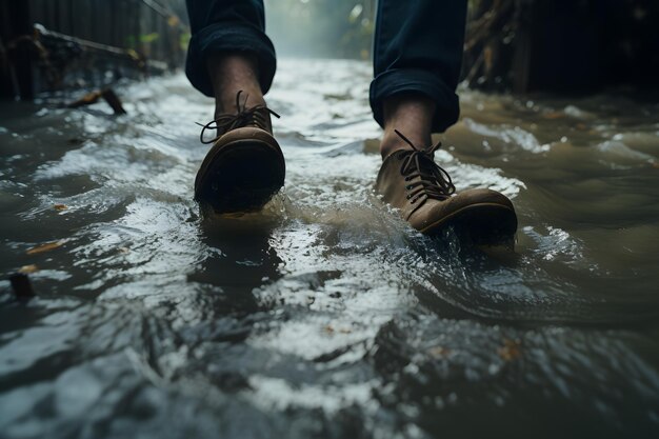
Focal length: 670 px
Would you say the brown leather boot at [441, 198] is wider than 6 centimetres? yes
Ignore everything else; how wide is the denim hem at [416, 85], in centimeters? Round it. 14 centimetres
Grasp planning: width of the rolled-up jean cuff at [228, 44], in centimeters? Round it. 14 centimetres
